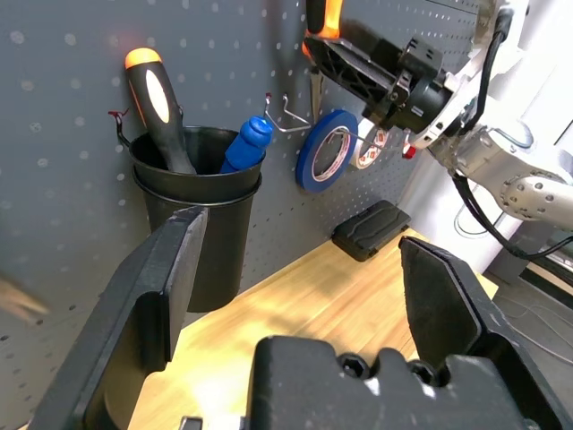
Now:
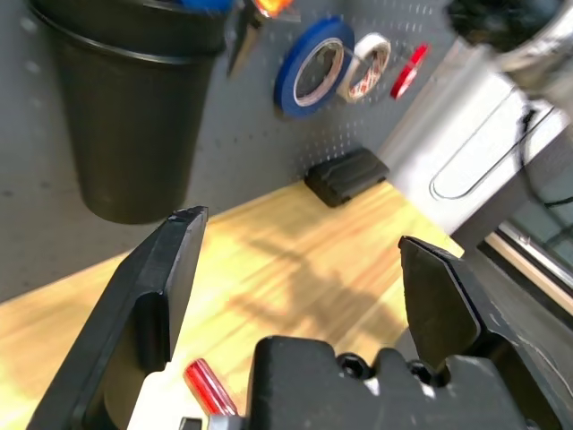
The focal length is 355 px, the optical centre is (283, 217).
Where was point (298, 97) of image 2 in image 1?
[316, 175]
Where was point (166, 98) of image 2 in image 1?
[224, 223]
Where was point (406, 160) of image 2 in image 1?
[427, 203]
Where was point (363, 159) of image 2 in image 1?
[383, 211]
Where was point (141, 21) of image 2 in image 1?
[208, 182]
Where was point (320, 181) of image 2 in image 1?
[347, 238]
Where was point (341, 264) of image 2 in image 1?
[377, 315]
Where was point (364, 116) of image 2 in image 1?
[378, 175]
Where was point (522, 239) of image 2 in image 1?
[567, 262]
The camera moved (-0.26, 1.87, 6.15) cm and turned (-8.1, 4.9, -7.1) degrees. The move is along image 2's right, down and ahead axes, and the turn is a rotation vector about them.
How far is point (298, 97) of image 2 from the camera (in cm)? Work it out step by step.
In image 1: (316, 175)
Lens distortion: small
With the camera's turn undone = (316, 175) rotated by (8.1, -4.9, 7.1) degrees = (294, 126)
Disparity in y = 126 − 97 = 29 px
Pixels from centre = 126 − 217 = -91 px
Depth = (focal length × move down − pixels from centre × move ahead) / disparity = (355 × 1.87 − (-91) × 6.15) / 29 = (663.85 − (-559.65)) / 29 = 1223.5 / 29 = 42.2 cm
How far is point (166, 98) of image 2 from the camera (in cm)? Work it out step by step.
In image 1: (224, 223)
Lens distortion: small
With the camera's turn undone = (224, 223) rotated by (8.1, -4.9, 7.1) degrees = (194, 163)
Disparity in y = 163 − 98 = 65 px
Pixels from centre = 163 − 217 = -54 px
Depth = (focal length × move down − pixels from centre × move ahead) / disparity = (355 × 1.87 − (-54) × 6.15) / 65 = (663.85 − (-332.1)) / 65 = 995.95 / 65 = 15.3 cm
